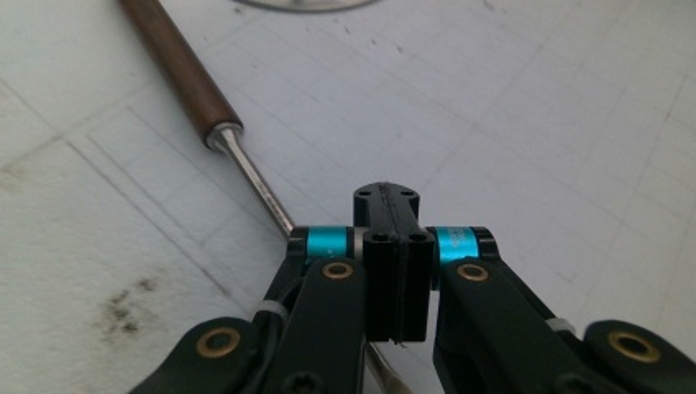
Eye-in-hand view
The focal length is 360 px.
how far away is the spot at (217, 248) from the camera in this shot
12.5 centimeters.
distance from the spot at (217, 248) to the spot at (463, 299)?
9.1 centimeters.
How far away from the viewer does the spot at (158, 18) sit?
16.0 centimeters.
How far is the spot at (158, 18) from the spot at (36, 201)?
9.3 centimeters.
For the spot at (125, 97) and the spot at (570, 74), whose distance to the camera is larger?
The spot at (570, 74).
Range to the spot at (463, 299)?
6.3 centimeters.
